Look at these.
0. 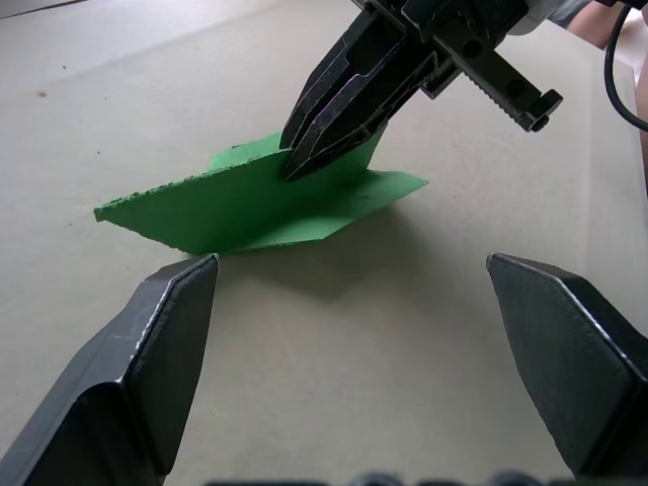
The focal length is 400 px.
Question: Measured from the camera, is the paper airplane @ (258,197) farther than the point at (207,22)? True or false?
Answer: false

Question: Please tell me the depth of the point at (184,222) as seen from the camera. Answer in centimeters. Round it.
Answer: 14

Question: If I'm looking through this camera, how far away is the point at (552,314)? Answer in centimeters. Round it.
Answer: 8

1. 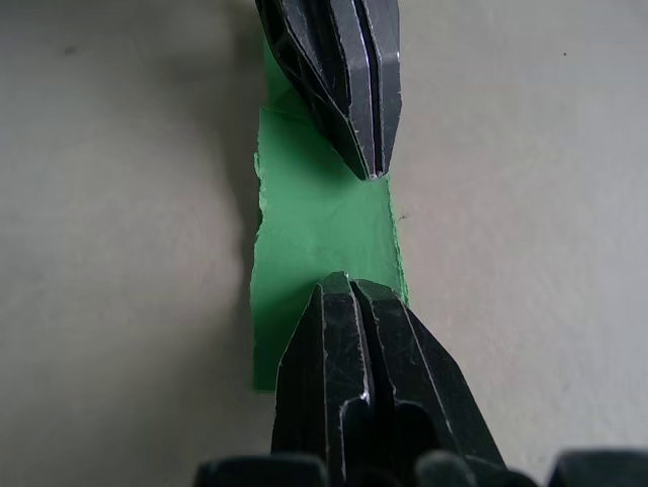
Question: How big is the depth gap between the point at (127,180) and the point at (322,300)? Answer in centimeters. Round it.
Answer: 4

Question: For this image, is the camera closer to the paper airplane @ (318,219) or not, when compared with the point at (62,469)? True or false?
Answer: false

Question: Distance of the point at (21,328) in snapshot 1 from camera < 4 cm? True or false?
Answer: false

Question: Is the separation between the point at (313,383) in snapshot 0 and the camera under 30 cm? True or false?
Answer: true

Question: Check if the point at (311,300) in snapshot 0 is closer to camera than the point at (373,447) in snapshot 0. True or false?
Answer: false

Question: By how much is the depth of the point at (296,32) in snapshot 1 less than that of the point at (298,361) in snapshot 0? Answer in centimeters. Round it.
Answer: 5

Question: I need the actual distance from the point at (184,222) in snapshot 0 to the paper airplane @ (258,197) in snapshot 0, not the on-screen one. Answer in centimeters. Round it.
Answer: 3

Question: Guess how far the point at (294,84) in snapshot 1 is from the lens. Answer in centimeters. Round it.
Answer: 11

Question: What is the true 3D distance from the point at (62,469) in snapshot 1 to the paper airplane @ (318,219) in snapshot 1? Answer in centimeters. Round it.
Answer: 8

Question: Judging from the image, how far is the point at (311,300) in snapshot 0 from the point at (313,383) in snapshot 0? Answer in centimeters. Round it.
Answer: 3

